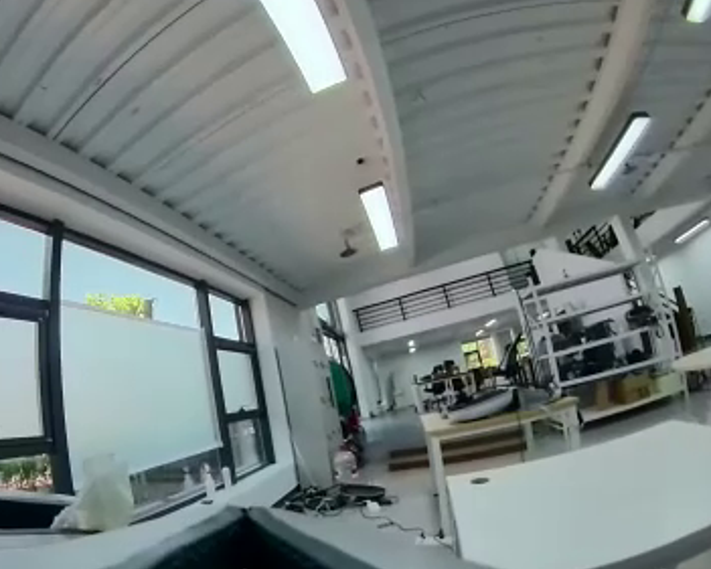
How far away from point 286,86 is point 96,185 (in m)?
1.36

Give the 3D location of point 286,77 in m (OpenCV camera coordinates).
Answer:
(-0.322, -1.248, 1.726)

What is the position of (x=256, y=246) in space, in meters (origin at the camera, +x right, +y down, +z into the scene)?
(-1.075, -0.460, 3.350)

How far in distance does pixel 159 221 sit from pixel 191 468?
6.992 ft

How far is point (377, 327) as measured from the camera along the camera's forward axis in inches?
225.43

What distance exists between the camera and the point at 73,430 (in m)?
1.15

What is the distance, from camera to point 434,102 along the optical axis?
7.431 feet

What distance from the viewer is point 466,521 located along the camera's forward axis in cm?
54.3

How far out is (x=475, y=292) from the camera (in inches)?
216.40

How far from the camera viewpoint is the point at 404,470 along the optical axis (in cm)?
342.1

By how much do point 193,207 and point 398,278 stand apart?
308.5 centimetres

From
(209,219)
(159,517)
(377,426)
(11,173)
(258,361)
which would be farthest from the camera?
(377,426)

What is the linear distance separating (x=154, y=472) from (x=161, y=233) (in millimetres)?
1964

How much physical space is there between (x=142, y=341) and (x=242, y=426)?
1591 millimetres

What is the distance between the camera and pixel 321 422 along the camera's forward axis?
10.539 ft

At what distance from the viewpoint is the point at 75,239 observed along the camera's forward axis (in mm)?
1636

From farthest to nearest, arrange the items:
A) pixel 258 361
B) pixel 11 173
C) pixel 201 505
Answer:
pixel 258 361, pixel 201 505, pixel 11 173

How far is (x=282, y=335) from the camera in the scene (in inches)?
158.66

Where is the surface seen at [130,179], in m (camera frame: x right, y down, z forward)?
(-1.549, -0.874, 1.852)

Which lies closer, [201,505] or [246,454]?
[201,505]

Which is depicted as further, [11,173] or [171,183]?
[171,183]

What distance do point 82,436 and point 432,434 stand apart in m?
2.25

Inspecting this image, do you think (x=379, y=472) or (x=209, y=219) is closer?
(x=209, y=219)
